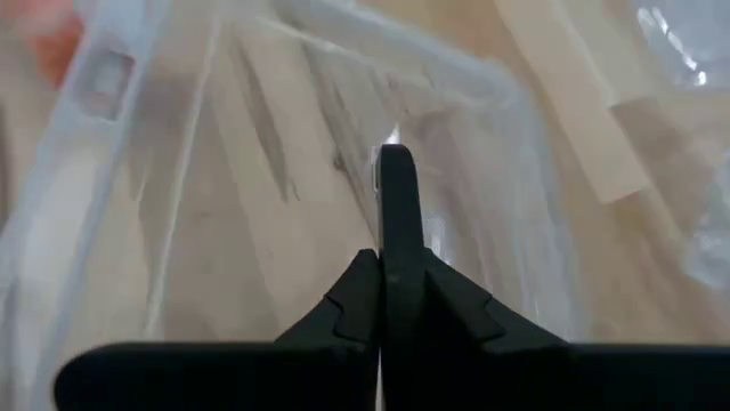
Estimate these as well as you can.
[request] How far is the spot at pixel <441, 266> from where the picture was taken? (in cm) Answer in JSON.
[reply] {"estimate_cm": 8.9}
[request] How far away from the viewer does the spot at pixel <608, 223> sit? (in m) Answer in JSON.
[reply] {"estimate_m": 0.194}
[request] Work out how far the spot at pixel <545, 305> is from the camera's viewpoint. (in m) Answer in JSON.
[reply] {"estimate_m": 0.176}
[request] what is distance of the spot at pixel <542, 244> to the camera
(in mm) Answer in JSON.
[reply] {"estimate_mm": 185}
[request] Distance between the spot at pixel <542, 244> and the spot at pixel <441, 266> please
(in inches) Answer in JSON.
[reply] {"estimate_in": 4.7}
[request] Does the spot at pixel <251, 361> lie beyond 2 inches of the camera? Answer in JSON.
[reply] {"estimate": false}
